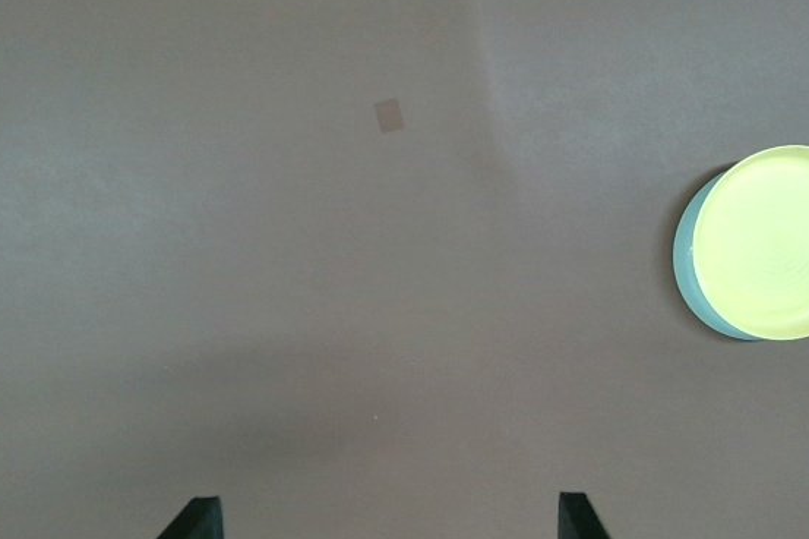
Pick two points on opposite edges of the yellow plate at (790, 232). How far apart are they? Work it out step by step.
Real size ≈ 18.6 cm
Opposite edges: (789, 147), (789, 339)
Apparent size = 339 - 147 = 192 px
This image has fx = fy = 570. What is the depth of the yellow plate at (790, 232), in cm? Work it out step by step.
Distance from the camera = focal length * real size / apparent size = 570 * 18.6 / 192 = 55.2 cm
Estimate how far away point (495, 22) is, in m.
0.543
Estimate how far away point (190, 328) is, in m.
0.580
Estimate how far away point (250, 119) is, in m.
0.554
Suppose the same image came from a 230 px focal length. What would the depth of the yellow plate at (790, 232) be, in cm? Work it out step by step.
Distance from the camera = focal length * real size / apparent size = 230 * 18.6 / 192 = 22.3 cm
